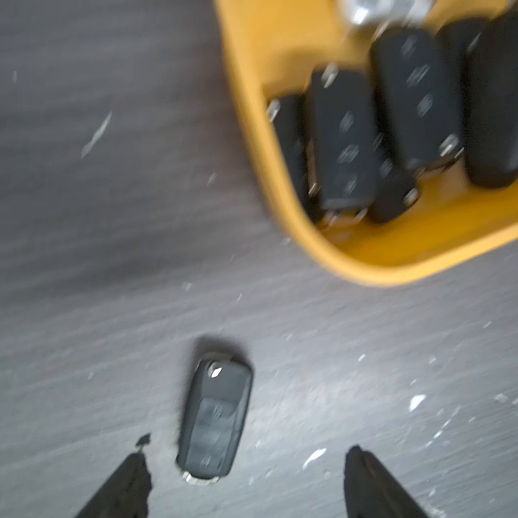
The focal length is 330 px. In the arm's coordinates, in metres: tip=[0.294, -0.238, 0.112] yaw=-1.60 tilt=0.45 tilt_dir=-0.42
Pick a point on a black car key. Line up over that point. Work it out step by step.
Black car key: at (217, 403)
Going straight down, the gripper lands at: (215, 381)
Offset right in the image ≈ 0.000 m
Offset up in the image ≈ -0.012 m
Image right, in the arm's axes = (cos(yaw), sin(yaw)) = (cos(-1.60), sin(-1.60)) = (-0.029, -1.000)
Image up, in the arm's axes = (-sin(yaw), cos(yaw)) = (1.000, -0.029)
Move = offset right · image right + offset up · image up = 0.000 · (-0.029, -1.000) + (-0.012) · (1.000, -0.029) = (-0.012, 0.000) m
New position = tip + move = (0.294, -0.238) + (-0.012, 0.000) = (0.282, -0.238) m
Distance to move = √((-0.012)² + 0.000²) = 0.012 m
Lined up before moving (within 0.02 m)? 0.012 < 0.02, so yes
